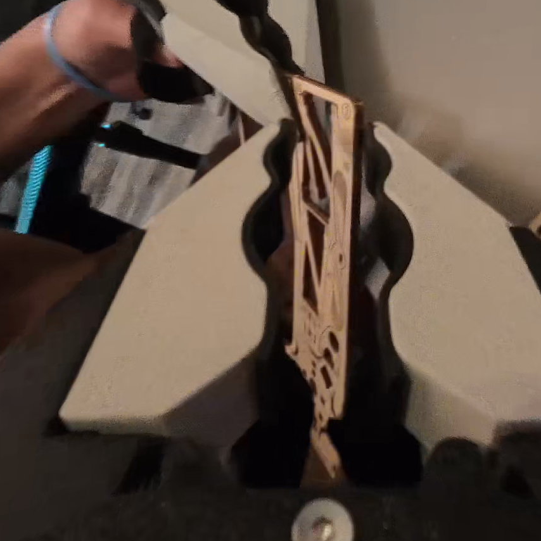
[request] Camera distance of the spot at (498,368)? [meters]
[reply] Around 0.070 m
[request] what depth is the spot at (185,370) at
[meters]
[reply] Around 0.075 m
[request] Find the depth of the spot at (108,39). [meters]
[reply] Around 0.245 m
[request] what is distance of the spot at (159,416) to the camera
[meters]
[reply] Around 0.070 m
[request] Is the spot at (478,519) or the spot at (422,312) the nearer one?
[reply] The spot at (478,519)
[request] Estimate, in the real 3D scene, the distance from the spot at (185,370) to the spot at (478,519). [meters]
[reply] Around 0.040 m
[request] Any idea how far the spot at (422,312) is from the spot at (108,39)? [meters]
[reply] Around 0.230 m
